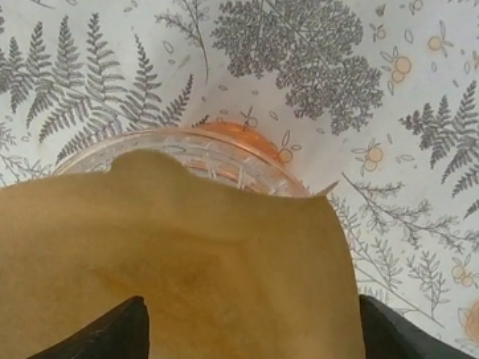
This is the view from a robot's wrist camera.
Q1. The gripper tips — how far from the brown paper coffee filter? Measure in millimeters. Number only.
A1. 5

